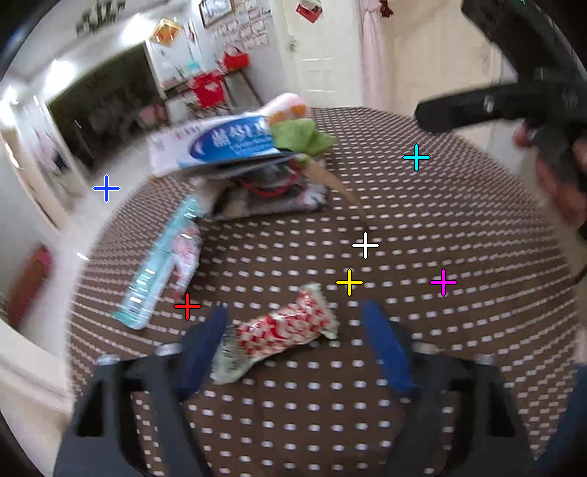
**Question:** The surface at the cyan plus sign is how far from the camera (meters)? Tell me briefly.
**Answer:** Roughly 0.214 m.

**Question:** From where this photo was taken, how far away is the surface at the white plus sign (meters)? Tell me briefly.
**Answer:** It's about 0.150 m away.

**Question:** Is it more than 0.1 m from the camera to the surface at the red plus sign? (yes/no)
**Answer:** yes

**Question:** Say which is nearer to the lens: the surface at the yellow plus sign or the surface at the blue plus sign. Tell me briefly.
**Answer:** Looks like the surface at the yellow plus sign.

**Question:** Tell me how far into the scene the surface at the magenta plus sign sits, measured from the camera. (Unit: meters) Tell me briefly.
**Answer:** The camera is 0.120 m from the surface at the magenta plus sign.

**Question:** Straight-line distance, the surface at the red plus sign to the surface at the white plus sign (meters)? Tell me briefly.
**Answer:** About 0.131 m, straight-line.

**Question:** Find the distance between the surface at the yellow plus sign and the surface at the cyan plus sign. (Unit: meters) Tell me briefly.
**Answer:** Close to 0.177 m.

